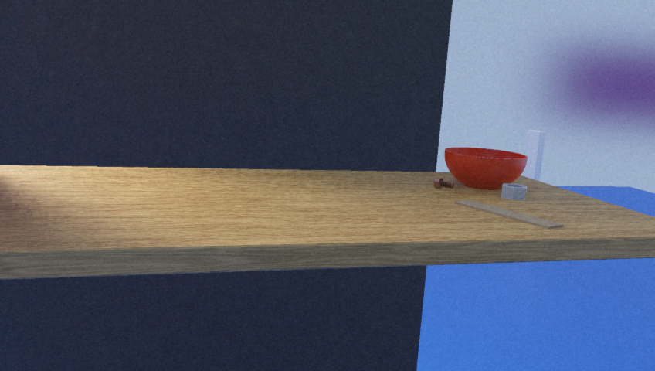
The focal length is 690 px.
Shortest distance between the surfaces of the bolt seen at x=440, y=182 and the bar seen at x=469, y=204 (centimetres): 8.2 centimeters
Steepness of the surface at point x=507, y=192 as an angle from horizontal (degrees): 90°
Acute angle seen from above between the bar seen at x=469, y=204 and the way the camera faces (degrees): 38°
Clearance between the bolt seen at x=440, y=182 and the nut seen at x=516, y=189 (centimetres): 7.9 centimeters
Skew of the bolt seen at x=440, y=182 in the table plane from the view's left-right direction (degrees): 37°
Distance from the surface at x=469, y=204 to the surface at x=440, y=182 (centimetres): 13.5 centimeters
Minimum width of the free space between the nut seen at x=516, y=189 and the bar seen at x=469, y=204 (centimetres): 8.8 centimeters
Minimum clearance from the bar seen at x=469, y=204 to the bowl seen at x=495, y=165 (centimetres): 10.1 centimeters
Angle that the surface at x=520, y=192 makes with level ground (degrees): 90°
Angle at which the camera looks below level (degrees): 10°
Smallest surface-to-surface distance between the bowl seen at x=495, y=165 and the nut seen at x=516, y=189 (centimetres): 1.5 centimeters
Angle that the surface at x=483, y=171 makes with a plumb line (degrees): 23°
